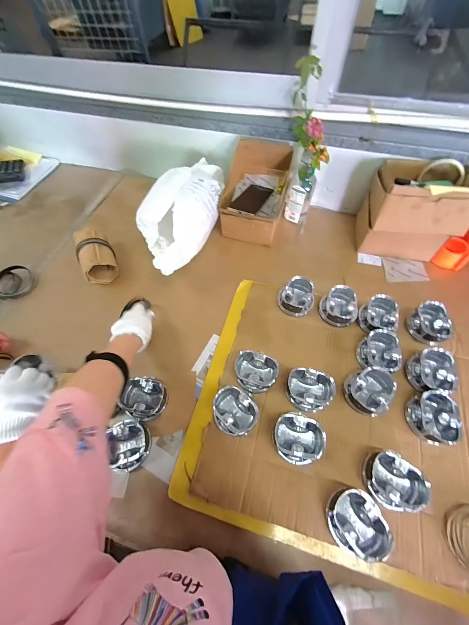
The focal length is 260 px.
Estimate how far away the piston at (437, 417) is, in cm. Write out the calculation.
Opposite edges: (404, 416), (461, 417)
Real size ≈ 10.5 cm
Size in the image = √((461 - 404)² + (417 - 416)²) = 57 px
Depth = focal length × real size / size in the image = 260 × 10.5 / 57 = 47.9 cm
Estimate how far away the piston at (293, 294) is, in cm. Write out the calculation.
Opposite edges: (295, 276), (295, 317)
Real size ≈ 9.8 cm
Size in the image = 317 - 276 = 41 px
Depth = focal length × real size / size in the image = 260 × 9.8 / 41 = 62.1 cm
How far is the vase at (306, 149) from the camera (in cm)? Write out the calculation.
Opposite edges: (316, 55), (303, 224)
Real size ≈ 41.6 cm
Size in the image = √((316 - 303)² + (224 - 55)²) = 169 px
Depth = focal length × real size / size in the image = 260 × 41.6 / 169 = 64.0 cm
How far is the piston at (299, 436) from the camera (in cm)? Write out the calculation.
Opposite edges: (299, 413), (299, 466)
Real size ≈ 9.6 cm
Size in the image = 466 - 413 = 53 px
Depth = focal length × real size / size in the image = 260 × 9.6 / 53 = 47.1 cm
